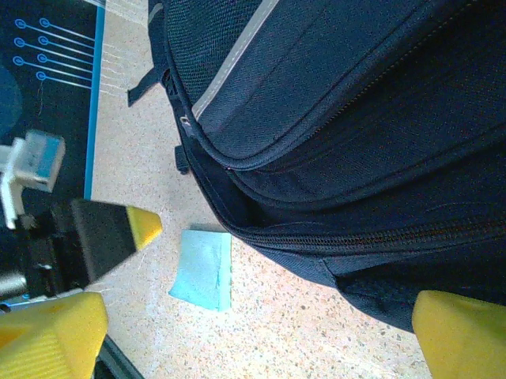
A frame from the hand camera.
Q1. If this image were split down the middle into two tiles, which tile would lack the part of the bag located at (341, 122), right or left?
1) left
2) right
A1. 1)

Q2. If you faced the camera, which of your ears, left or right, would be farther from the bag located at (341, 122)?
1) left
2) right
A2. 2)

